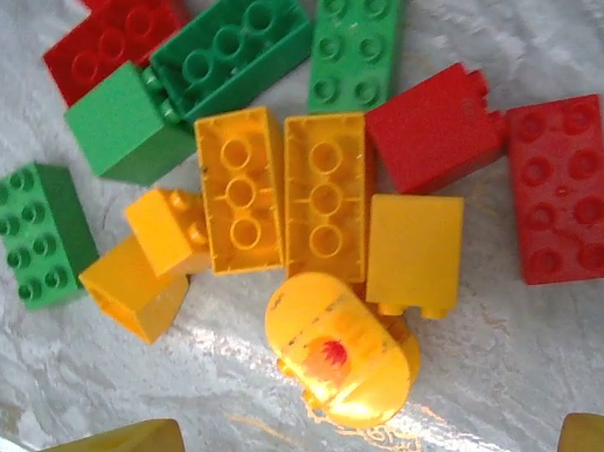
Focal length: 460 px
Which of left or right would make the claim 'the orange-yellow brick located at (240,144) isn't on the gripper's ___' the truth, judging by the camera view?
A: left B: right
B
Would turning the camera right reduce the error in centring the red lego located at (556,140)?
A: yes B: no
A
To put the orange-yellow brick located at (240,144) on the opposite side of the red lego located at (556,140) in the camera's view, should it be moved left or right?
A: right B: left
A
